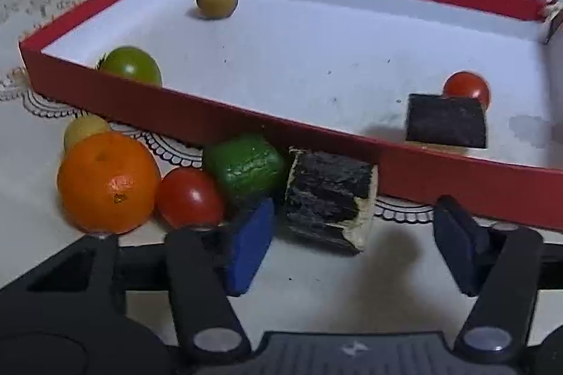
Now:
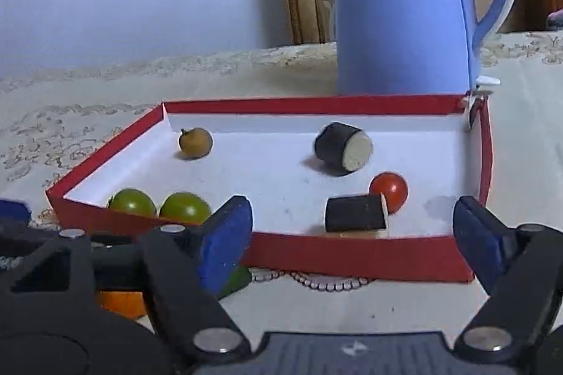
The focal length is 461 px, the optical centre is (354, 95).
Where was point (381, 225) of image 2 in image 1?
[480, 142]
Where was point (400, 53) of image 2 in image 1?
out of view
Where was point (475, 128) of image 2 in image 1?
[558, 43]
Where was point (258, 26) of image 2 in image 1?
out of view
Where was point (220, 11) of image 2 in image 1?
out of view
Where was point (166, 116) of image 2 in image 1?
out of view
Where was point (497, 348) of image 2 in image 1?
on the gripper
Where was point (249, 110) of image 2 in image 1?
out of view
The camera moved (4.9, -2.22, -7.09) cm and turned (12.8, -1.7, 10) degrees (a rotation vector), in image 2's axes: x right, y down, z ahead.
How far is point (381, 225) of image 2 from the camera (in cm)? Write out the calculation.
In image 1: (480, 142)
Lens distortion: small
Corrected for the turn = (480, 142) rotated by (-12.8, 1.7, -10) degrees = (517, 225)
Parallax in x = 517 - 381 = 136 px
Pixels from centre = 517 - 354 = 163 px
Depth = (focal length * move right - pixels from centre * move ahead) / parallax = (461 * 4.9 - 163 * (-7.09)) / 136 = (2258.9 - (-1155.67)) / 136 = 3414.57 / 136 = 25.1 cm
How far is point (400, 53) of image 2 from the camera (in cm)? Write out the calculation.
In image 1: out of view, so can't triangulate
Estimated depth ~ 44.4 cm
